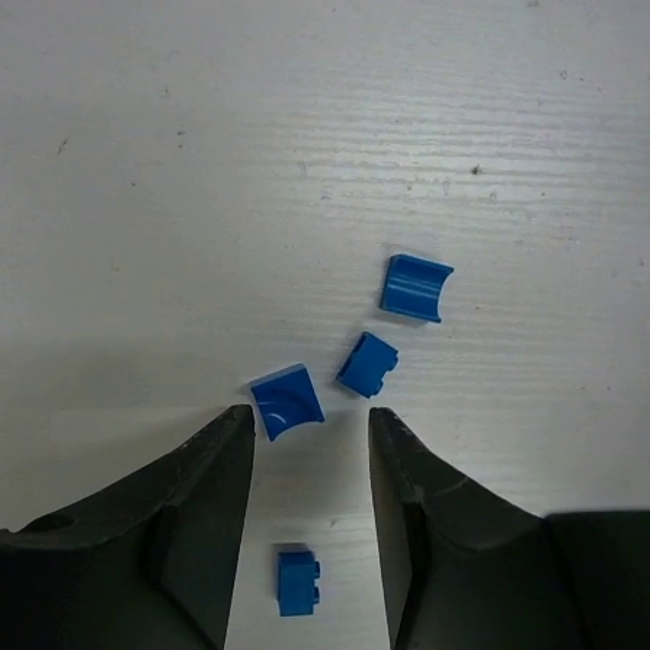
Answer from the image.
(1) does the gripper need to shift right to line up with the tiny dark blue lego near 374,356
True or false?
Solution: True.
(2) What lateral correction lines the TCP up with the tiny blue brick near 297,592?
Solution: Left by 7 millimeters.
